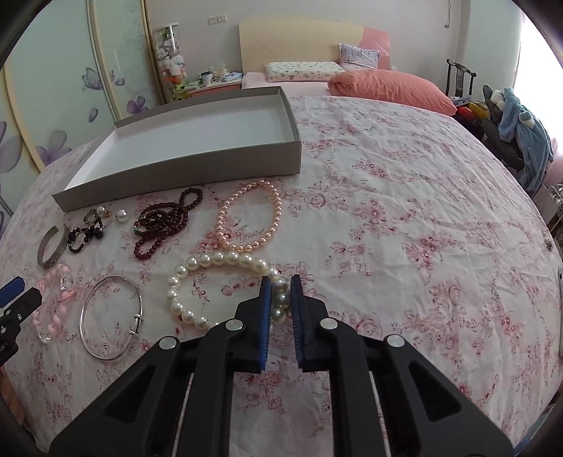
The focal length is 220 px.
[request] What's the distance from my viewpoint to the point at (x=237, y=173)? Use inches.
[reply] Its depth is about 7.3 in.
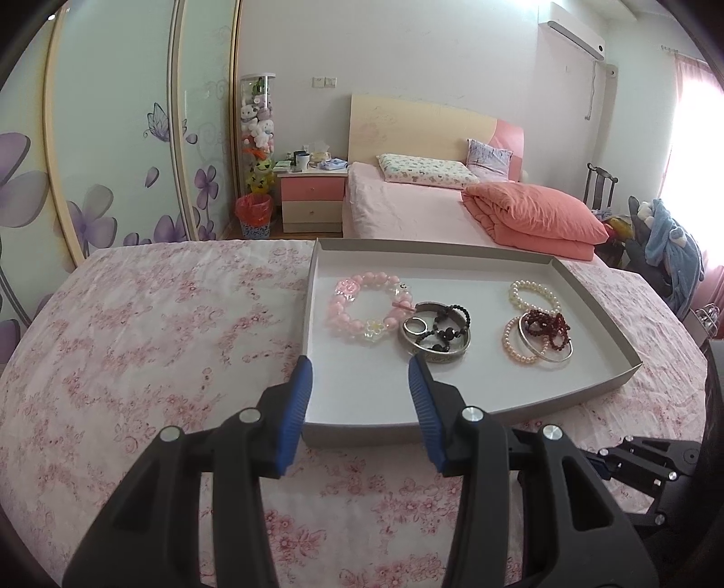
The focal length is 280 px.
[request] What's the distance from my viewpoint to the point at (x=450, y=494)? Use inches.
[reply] Its depth is about 5.1 in.
